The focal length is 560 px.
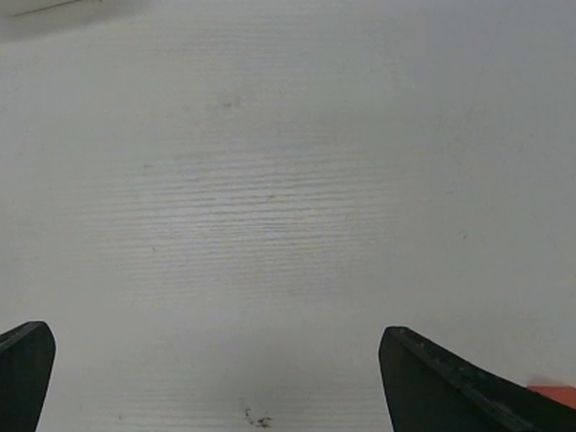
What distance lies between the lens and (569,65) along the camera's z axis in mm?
343

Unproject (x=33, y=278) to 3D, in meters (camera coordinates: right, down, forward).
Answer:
(-0.151, 0.037, 0.321)

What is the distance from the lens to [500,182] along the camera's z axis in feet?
1.095

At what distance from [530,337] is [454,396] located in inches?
9.75

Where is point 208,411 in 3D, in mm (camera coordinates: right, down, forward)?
(-46, 113, 314)

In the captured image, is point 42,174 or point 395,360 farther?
point 42,174

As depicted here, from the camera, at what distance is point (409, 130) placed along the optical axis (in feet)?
1.104

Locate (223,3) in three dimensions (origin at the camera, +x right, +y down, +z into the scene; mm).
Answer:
(-39, -125, 344)

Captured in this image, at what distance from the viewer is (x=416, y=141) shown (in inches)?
13.22

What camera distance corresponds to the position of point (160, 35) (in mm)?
341

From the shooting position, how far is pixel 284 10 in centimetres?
34.4

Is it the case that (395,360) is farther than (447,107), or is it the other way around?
(447,107)

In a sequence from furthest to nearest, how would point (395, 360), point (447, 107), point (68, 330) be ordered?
point (447, 107)
point (68, 330)
point (395, 360)

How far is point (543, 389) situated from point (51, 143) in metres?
0.318

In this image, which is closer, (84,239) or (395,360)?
(395,360)

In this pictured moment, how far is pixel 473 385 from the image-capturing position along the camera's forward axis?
10.1 centimetres

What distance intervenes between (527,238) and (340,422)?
0.149 m

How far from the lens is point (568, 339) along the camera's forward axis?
32.4cm

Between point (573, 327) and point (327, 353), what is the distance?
0.455 ft

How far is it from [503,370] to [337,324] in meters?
0.096

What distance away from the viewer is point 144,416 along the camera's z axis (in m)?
0.313

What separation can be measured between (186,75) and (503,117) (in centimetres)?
18.4

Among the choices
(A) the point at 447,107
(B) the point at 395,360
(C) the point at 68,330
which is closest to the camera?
(B) the point at 395,360
